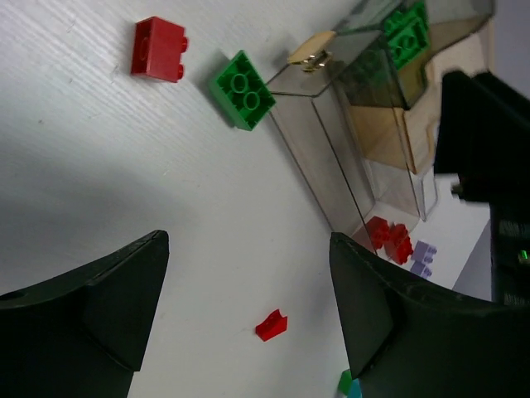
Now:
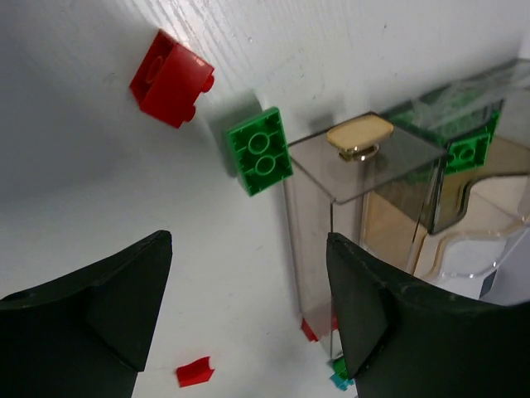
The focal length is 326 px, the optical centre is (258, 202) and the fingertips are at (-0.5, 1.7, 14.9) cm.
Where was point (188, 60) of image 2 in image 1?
[164, 27]
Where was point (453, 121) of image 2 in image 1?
[385, 18]
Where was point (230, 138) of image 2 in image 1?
[216, 85]
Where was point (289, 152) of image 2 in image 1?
[266, 89]
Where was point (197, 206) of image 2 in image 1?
[214, 160]
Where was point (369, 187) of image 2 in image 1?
[334, 77]
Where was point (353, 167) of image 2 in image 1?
[318, 75]
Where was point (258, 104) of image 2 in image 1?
[227, 59]
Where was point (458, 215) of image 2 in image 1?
[424, 88]
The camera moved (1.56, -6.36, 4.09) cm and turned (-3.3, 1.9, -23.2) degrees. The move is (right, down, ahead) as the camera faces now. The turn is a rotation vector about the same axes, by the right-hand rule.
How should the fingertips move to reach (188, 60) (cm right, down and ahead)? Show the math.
Same point in image 1: (164, 27)
Lens distortion: small
Without the rotation = (164, 27) rotated by (3.3, -1.9, 23.2) degrees = (233, -25)
Disparity in y = -25 − 60 = -85 px
Pixels from centre = -25 − 202 = -227 px
Depth = (focal length × move down − pixels from centre × move ahead) ÷ disparity = (326 × (-6.36) − (-227) × 4.09) ÷ (-85) = (-2073.36 − (-928.43)) ÷ (-85) = -1144.93 ÷ (-85) = 13.5 cm
Right of the camera = (x − centre x) × depth ÷ focal length = (188 − 258) × 13.5 ÷ 326 = -2.9 cm
Down from the camera = (y − centre y) × depth ÷ focal length = (60 − 202) × 13.5 ÷ 326 = -5.9 cm
Offset = (right, down, depth) − fingertips = (-2.9, -5.9, 13.5) − (-0.5, 1.7, 14.9) = (-2.4, -7.6, -1.4) cm
Would closing now pinch that exact spot? no
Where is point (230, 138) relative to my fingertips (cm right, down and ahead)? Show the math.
Same point in image 1: (216, 85)
Lens distortion: small
Without the rotation = (216, 85) rotated by (3.3, -1.9, 23.2) degrees = (259, 54)
Disparity in y = 54 − 138 = -84 px
Pixels from centre = 54 − 202 = -148 px
Depth = (focal length × move down − pixels from centre × move ahead) ÷ disparity = (326 × (-6.36) − (-148) × 4.09) ÷ (-84) = (-2073.36 − (-605.32)) ÷ (-84) = -1468.04 ÷ (-84) = 17.5 cm
Right of the camera = (x − centre x) × depth ÷ focal length = (230 − 258) × 17.5 ÷ 326 = -1.5 cm
Down from the camera = (y − centre y) × depth ÷ focal length = (138 − 202) × 17.5 ÷ 326 = -3.4 cm
Offset = (right, down, depth) − fingertips = (-1.5, -3.4, 17.5) − (-0.5, 1.7, 14.9) = (-1.0, -5.1, 2.6) cm
Would closing now pinch that exact spot? no
